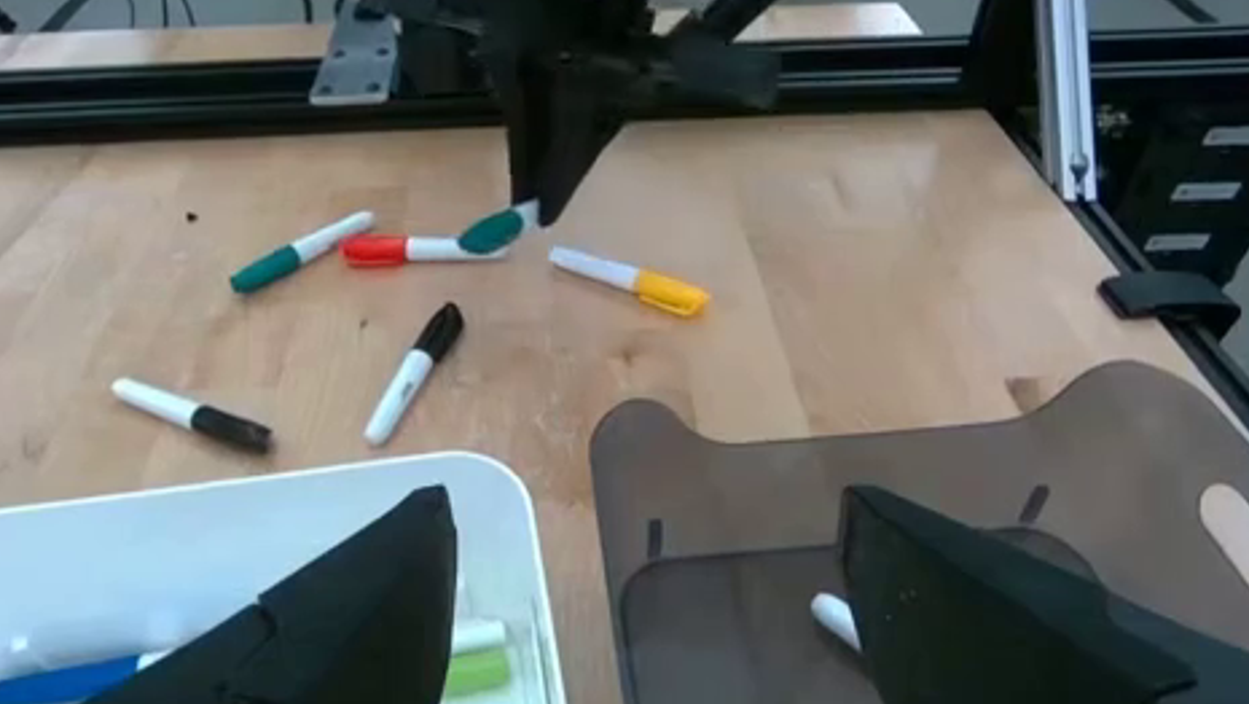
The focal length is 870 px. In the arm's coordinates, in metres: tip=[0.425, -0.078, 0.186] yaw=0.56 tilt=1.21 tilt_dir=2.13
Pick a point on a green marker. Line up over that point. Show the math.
Green marker: at (299, 251)
Going straight down, the gripper lands: below the picture
Offset right in the picture: about -0.149 m
Offset up in the picture: about 0.316 m
Picture right, in the arm's axes = (cos(yaw), sin(yaw)) = (cos(0.56), sin(0.56)) = (0.847, 0.531)
Picture up, in the arm's axes = (-sin(yaw), cos(yaw)) = (-0.531, 0.847)
Move = offset right * picture right + offset up * picture up = -0.149 * (0.847, 0.531) + 0.316 * (-0.531, 0.847) = (-0.294, 0.189) m
Target = tip + move = (0.425, -0.078) + (-0.294, 0.189) = (0.131, 0.111) m
Length of the move = sqrt((-0.294)^2 + 0.189^2) = 0.350 m
Already lined up (within 0.02 m)? 0.350 >= 0.02, so no
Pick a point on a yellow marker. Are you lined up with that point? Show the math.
Yellow marker: at (664, 291)
Going straight down, the gripper lands: below the picture
Offset right in the picture: about 0.040 m
Offset up in the picture: about 0.276 m
Picture right, in the arm's axes = (cos(yaw), sin(yaw)) = (cos(0.56), sin(0.56)) = (0.847, 0.531)
Picture up, in the arm's axes = (-sin(yaw), cos(yaw)) = (-0.531, 0.847)
Move = offset right * picture right + offset up * picture up = 0.040 * (0.847, 0.531) + 0.276 * (-0.531, 0.847) = (-0.113, 0.255) m
Target = tip + move = (0.425, -0.078) + (-0.113, 0.255) = (0.312, 0.177) m
Length of the move = sqrt((-0.113)^2 + 0.255^2) = 0.279 m
Lined up (within 0.02 m)? 0.279 >= 0.02, so no
